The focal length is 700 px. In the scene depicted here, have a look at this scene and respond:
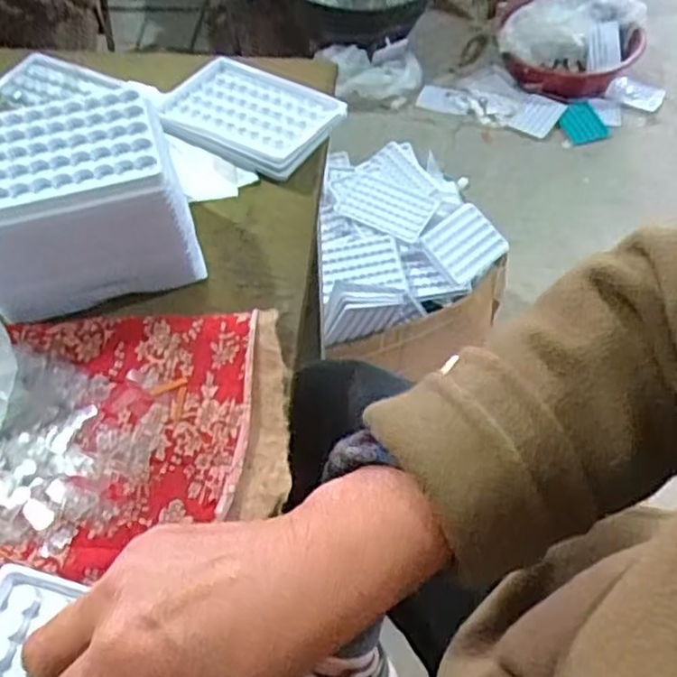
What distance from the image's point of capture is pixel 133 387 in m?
0.407

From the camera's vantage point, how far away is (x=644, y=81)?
171.8cm

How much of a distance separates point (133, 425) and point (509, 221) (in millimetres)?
1211

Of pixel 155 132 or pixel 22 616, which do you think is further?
pixel 155 132

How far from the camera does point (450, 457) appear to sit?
0.267 metres

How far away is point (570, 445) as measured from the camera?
27.3cm

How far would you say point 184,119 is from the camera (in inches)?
21.65

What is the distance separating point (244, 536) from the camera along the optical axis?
27.7 centimetres

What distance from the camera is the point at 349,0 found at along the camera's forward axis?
1721 mm

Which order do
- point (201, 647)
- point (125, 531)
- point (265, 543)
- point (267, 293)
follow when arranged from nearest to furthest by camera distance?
point (201, 647)
point (265, 543)
point (125, 531)
point (267, 293)

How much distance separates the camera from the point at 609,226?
1.485 meters

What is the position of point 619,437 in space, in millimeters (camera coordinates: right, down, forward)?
(114, 40, 286)

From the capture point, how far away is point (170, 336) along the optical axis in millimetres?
421

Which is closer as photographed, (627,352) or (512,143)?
(627,352)

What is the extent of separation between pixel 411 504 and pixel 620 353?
0.105 metres

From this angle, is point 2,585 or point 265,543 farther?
point 2,585

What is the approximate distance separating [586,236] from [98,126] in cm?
124.7

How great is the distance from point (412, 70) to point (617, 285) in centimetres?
154.5

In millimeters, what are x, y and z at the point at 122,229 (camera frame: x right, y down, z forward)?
(-127, -64, 415)

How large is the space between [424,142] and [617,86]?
473 mm

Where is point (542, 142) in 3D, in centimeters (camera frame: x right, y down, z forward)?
(47.4, -45.5, 163.4)

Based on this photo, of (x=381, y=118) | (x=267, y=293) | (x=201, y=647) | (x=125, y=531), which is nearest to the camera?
(x=201, y=647)

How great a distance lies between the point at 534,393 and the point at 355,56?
1557 mm
